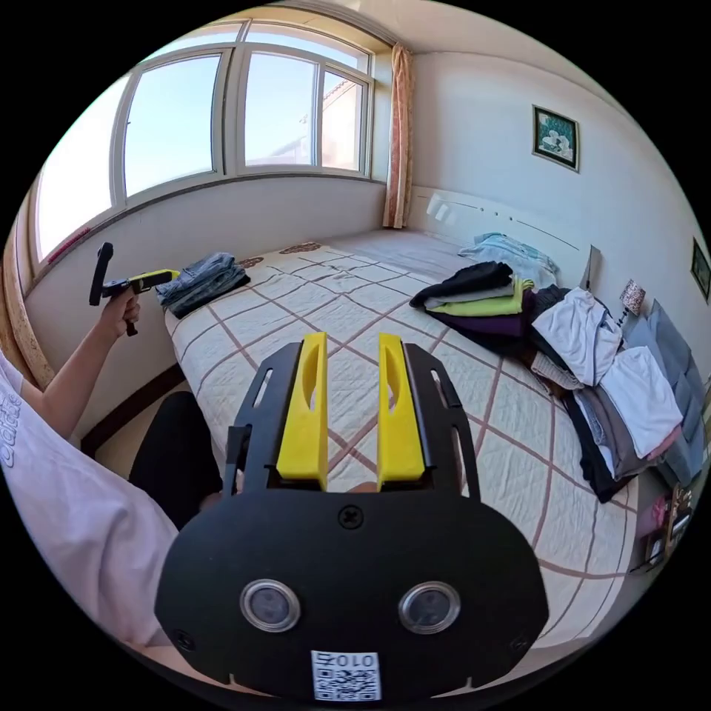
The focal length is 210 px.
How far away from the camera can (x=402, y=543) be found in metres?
0.04

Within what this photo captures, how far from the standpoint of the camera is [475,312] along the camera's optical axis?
0.53m

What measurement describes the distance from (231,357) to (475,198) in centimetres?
227.5

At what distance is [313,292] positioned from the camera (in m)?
0.73

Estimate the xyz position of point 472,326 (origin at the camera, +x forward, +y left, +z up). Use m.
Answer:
(0.544, -0.342, 0.101)

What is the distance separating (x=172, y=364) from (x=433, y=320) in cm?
150.8

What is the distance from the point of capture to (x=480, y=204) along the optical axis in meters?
1.38

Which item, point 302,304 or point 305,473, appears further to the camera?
point 302,304

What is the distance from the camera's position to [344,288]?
766mm

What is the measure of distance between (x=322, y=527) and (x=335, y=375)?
0.40 metres

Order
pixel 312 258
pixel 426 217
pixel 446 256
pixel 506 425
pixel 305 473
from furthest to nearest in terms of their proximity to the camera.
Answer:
pixel 426 217 → pixel 446 256 → pixel 312 258 → pixel 506 425 → pixel 305 473

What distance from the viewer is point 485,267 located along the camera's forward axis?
517 mm

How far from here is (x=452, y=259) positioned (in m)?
1.24

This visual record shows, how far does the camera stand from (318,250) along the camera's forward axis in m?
1.17

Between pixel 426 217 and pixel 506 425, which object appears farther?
pixel 426 217

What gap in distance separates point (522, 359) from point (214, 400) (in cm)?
79.8

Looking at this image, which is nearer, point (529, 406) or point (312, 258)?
point (529, 406)

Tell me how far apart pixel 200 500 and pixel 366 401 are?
45.3cm

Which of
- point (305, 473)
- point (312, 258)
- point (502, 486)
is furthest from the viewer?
point (312, 258)

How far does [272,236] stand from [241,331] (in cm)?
96.6

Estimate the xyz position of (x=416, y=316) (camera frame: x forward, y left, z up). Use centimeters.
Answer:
(64.3, -19.6, 14.6)

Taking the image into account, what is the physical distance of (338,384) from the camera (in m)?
0.42

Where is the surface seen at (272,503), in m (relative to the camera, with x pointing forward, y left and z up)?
(0.046, 0.023, -0.038)
